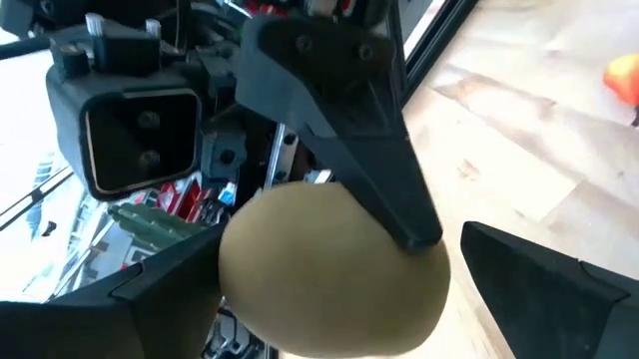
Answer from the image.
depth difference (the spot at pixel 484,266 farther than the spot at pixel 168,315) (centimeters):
2.6
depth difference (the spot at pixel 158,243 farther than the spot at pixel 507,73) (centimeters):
17.8
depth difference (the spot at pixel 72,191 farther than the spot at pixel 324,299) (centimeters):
438.8
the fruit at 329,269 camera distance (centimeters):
7.9
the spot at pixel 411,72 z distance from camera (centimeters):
56.2
